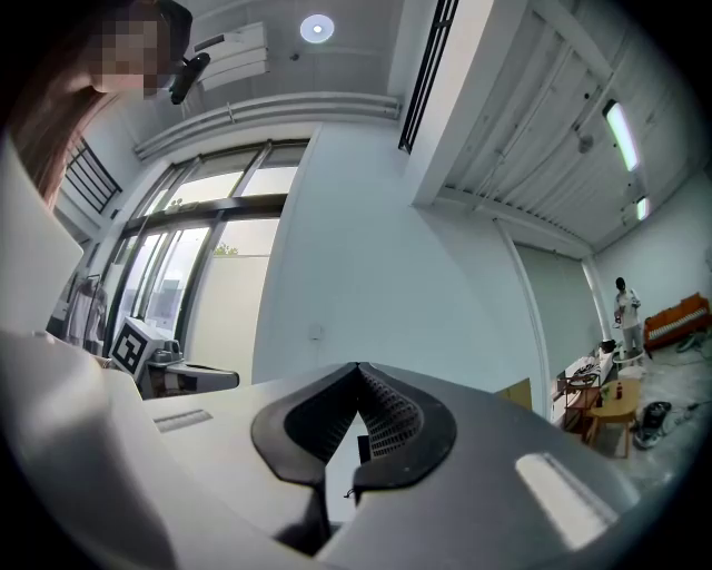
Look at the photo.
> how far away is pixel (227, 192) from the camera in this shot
Approx. 2.05 m.
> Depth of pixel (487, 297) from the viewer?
Approx. 1.19 m.
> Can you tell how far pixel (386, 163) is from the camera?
Approx. 1.89 m.
